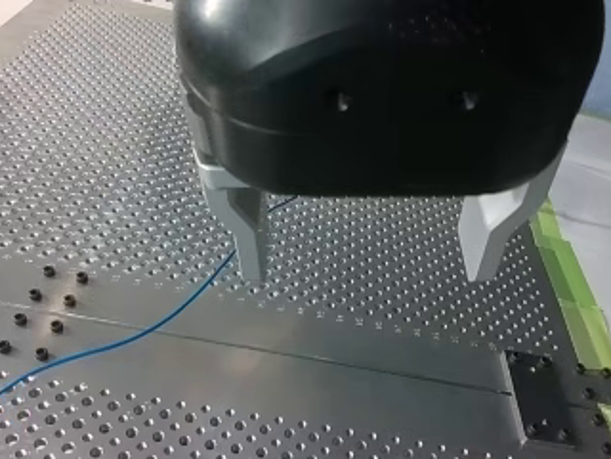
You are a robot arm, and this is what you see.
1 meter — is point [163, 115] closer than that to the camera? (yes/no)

yes

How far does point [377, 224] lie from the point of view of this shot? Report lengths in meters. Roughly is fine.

0.70

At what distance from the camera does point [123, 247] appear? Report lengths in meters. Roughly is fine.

0.59

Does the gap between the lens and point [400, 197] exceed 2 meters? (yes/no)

no

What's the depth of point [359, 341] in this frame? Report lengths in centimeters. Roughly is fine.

55

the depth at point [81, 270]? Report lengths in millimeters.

555

